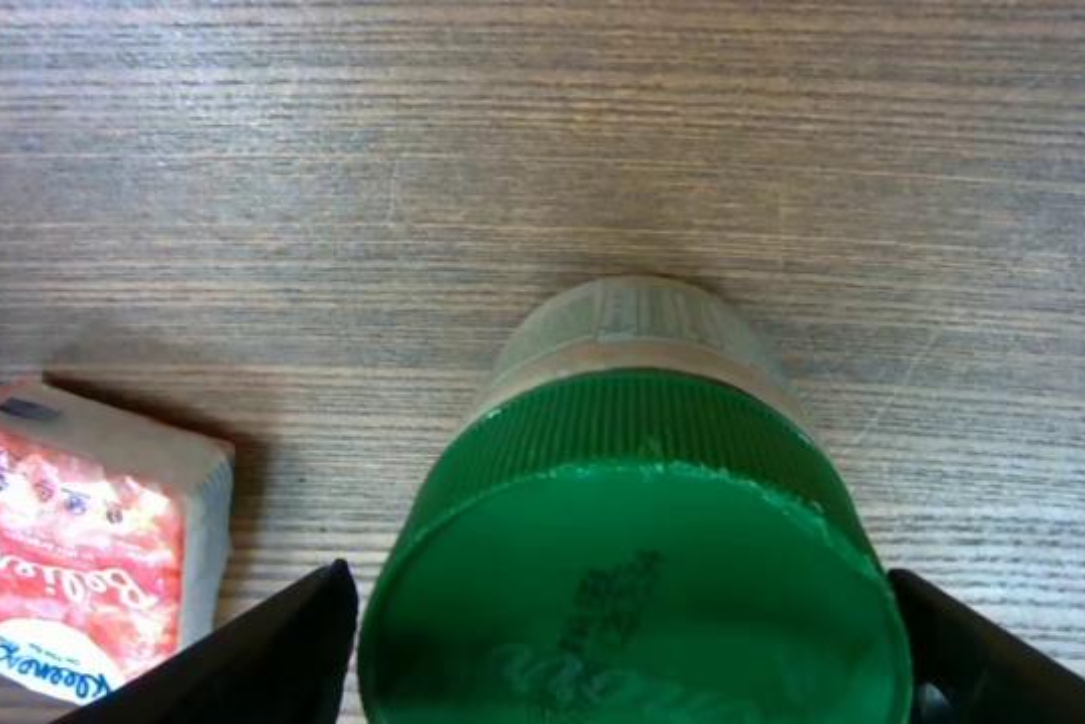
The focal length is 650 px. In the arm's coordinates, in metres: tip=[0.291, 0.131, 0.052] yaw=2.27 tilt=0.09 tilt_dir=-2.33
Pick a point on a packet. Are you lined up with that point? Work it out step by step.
Packet: at (105, 485)
Where the gripper would land: (613, 600)
Offset right in the picture ~ -0.107 m
Offset up in the picture ~ -0.005 m, after correcting for the viewing angle (in raw pixels, the point is above the landing spot)
Picture right, in the arm's axes = (cos(yaw), sin(yaw)) = (cos(2.27), sin(2.27)) = (-0.644, 0.765)
Picture up, in the arm's axes = (-sin(yaw), cos(yaw)) = (-0.765, -0.644)
Move = offset right * picture right + offset up * picture up = -0.107 * (-0.644, 0.765) + (-0.005) * (-0.765, -0.644) = (0.073, -0.079) m
Goal = tip + move = (0.291, 0.131) + (0.073, -0.079) = (0.364, 0.052) m
Length of the move = sqrt(0.073**2 + (-0.079)**2) = 0.108 m
Lined up (within 0.02 m)? 0.108 >= 0.02, so no
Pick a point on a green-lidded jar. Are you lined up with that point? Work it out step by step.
Green-lidded jar: at (631, 580)
Where the gripper would land: (613, 600)
Offset right in the picture ~ 0.003 m
Offset up in the picture ~ 0.018 m
Picture right, in the arm's axes = (cos(yaw), sin(yaw)) = (cos(2.27), sin(2.27)) = (-0.644, 0.765)
Picture up, in the arm's axes = (-sin(yaw), cos(yaw)) = (-0.765, -0.644)
Move = offset right * picture right + offset up * picture up = 0.003 * (-0.644, 0.765) + 0.018 * (-0.765, -0.644) = (-0.016, -0.009) m
Goal = tip + move = (0.291, 0.131) + (-0.016, -0.009) = (0.275, 0.122) m
Length of the move = sqrt((-0.016)**2 + (-0.009)**2) = 0.018 m
Lined up (within 0.02 m)? 0.018 < 0.02, so yes
